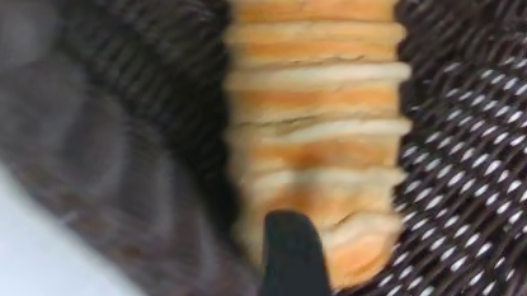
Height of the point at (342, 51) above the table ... 0.07 m
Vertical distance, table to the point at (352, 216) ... 0.08 m
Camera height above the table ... 0.33 m
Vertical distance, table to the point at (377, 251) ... 0.08 m
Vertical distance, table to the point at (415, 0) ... 0.00 m
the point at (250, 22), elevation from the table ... 0.06 m
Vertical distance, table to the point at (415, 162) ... 0.04 m
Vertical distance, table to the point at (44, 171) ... 0.11 m
